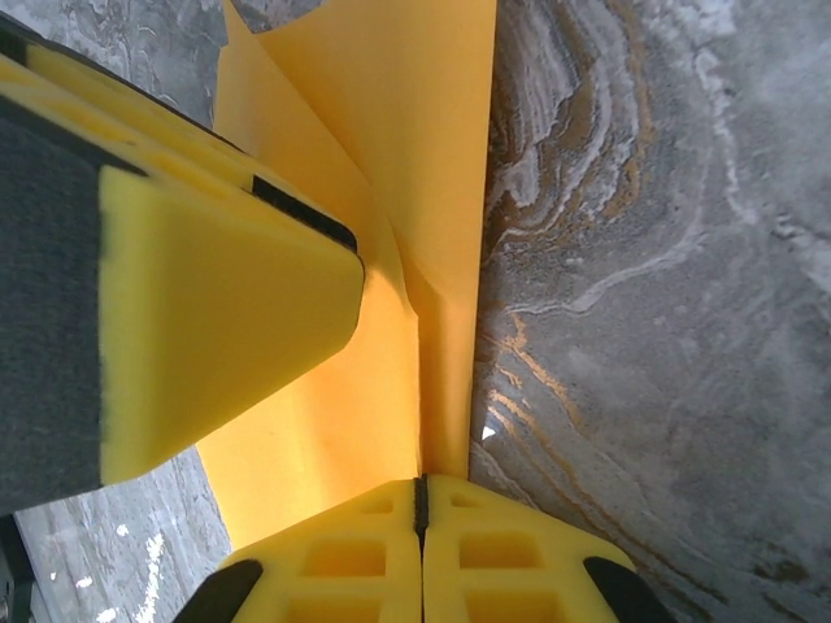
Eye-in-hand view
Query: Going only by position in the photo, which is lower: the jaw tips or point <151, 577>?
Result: Point <151, 577>
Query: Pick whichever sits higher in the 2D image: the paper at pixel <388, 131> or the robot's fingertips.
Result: The paper at pixel <388, 131>
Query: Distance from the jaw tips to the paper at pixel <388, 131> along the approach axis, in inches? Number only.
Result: 1.2
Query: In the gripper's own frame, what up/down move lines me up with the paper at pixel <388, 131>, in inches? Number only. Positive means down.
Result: -2.4
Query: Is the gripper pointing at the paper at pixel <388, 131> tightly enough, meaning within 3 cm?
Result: Nope
